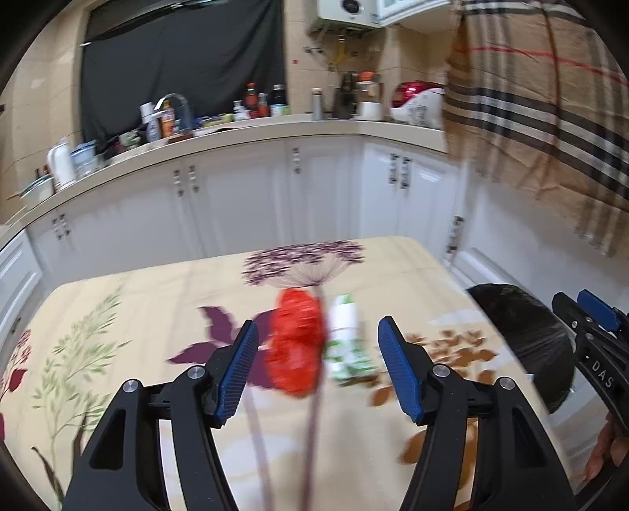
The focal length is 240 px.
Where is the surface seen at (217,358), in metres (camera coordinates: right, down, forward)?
(-0.037, 0.035, 0.080)

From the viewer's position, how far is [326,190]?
1085mm

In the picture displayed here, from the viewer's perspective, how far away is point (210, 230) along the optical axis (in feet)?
3.31

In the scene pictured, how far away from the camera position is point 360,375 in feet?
0.57

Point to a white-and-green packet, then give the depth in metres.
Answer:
[345, 342], 0.189 metres

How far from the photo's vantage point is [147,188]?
79.8cm

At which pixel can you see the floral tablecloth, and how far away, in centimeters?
(157, 315), 24.7 centimeters

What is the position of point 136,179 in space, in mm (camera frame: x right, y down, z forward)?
(-764, -356, 756)

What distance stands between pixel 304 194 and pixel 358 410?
1.01 m

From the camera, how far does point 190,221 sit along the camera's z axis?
37.40 inches

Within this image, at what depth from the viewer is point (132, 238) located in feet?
2.87

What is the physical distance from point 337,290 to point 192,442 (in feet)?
0.80

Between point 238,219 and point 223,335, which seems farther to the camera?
point 238,219

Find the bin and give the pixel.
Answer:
[522, 338]

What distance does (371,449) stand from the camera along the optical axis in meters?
0.13

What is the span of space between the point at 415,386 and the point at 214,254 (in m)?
1.14

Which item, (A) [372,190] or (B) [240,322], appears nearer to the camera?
(B) [240,322]

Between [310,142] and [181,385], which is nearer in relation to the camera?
[181,385]

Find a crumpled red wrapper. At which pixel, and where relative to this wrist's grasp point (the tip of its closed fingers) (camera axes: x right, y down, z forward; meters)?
(296,342), offset (-0.018, 0.029, 0.059)

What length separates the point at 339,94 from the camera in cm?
114.9

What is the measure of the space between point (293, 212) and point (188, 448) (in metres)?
1.10
